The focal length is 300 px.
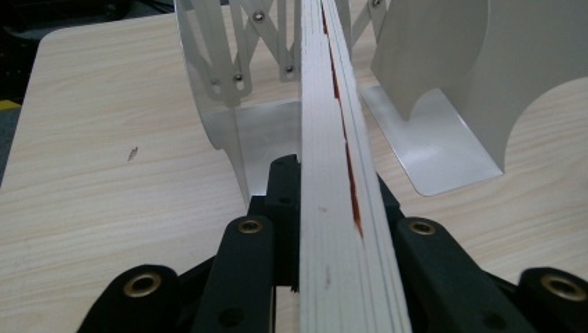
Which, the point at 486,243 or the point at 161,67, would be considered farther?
the point at 161,67

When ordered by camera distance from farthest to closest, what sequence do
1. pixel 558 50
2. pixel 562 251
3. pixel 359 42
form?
pixel 359 42 → pixel 562 251 → pixel 558 50

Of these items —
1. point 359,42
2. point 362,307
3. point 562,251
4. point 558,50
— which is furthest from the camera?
point 359,42

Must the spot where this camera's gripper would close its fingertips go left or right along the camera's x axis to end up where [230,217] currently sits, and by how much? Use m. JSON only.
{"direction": "left", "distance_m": 0.061}

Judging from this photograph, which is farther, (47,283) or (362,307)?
(47,283)

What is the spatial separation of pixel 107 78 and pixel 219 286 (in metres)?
0.356

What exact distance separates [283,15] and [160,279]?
0.744ft

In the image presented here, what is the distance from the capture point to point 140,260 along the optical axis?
0.747 feet

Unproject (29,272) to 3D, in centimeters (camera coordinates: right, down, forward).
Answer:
(-19.5, 7.9, 22.2)

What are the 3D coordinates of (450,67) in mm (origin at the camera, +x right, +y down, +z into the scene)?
(108, -68, 205)

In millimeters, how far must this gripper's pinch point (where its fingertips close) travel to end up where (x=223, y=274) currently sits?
60

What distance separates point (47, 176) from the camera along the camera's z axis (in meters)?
0.264

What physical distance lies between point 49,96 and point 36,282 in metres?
0.199

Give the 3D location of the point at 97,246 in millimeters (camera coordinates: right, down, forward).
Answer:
(-152, 63, 233)

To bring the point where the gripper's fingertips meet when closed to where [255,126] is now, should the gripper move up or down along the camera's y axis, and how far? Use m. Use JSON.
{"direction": "up", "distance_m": 0.045}

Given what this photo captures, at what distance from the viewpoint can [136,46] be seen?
0.360m

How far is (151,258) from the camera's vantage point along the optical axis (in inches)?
8.98

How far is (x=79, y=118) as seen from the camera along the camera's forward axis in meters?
0.300

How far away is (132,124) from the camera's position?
0.297 meters

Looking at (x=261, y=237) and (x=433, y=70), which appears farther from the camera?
(x=433, y=70)

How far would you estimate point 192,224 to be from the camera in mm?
244

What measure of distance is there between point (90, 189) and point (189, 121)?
0.346 feet

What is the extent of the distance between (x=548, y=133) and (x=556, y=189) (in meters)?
0.066

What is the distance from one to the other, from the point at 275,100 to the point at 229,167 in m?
0.091

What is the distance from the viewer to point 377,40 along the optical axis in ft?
0.934

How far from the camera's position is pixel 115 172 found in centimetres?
26.8

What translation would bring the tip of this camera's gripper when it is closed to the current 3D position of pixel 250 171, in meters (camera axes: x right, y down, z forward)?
(-0.049, -0.002, 0.157)
